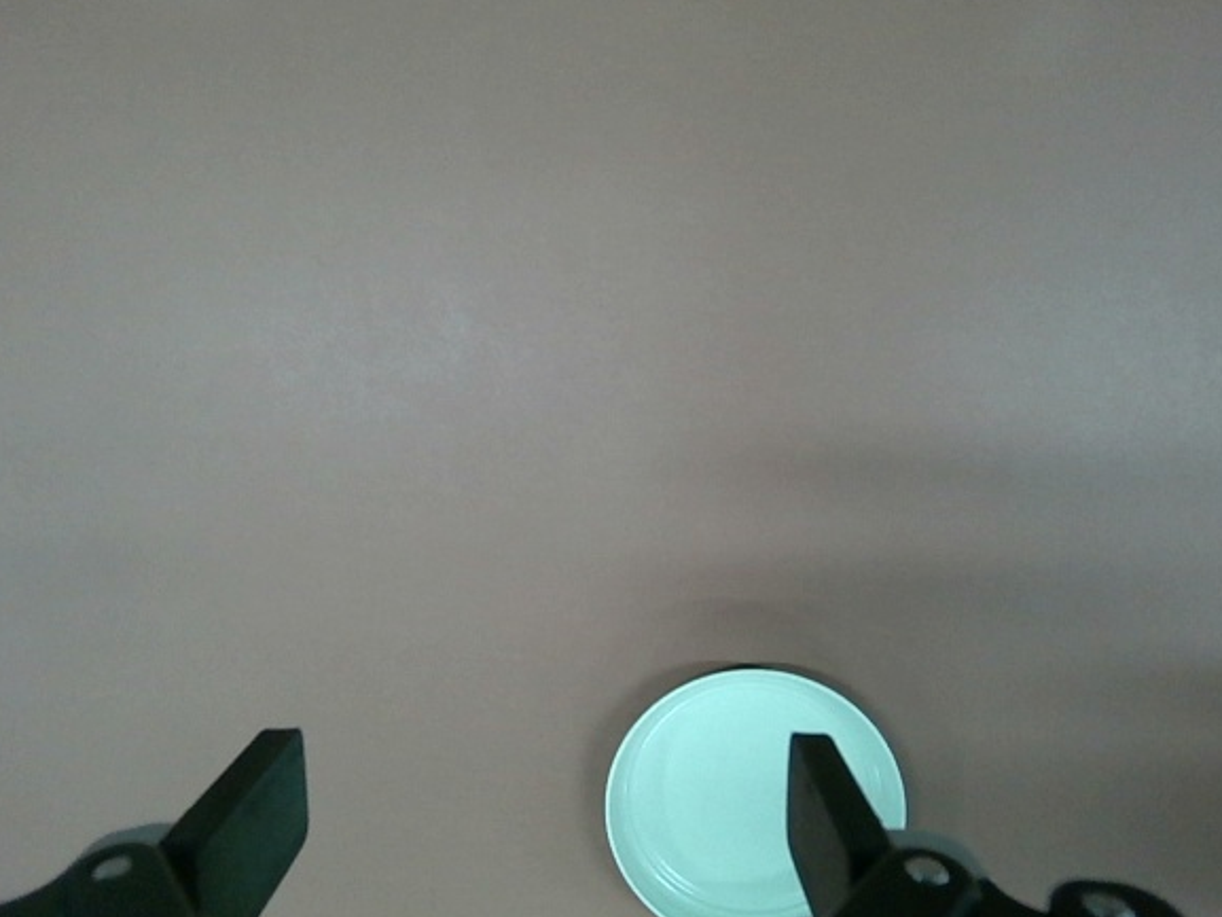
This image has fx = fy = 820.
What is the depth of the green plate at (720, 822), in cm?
53.6
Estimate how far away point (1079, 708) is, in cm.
53.4
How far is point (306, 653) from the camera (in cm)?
55.6
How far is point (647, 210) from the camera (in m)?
0.520
